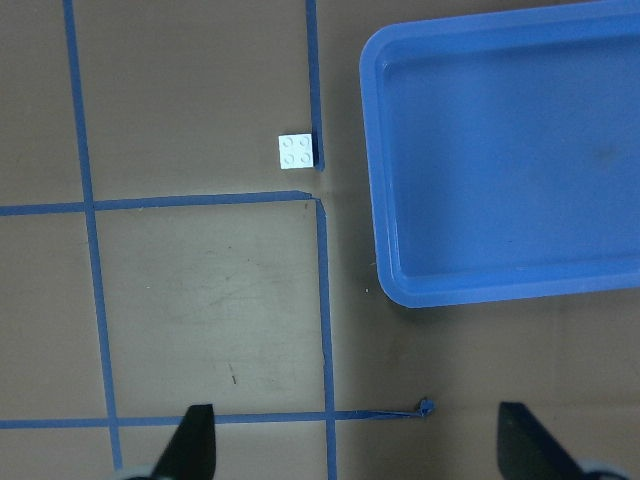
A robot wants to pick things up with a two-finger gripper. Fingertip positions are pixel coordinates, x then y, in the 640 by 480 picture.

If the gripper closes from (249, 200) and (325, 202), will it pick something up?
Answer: No

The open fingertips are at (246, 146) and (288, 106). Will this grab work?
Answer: No

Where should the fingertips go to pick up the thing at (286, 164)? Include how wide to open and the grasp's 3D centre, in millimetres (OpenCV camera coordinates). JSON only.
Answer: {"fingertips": [[271, 153], [324, 150]], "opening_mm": 53, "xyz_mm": [-25, -90, 462]}

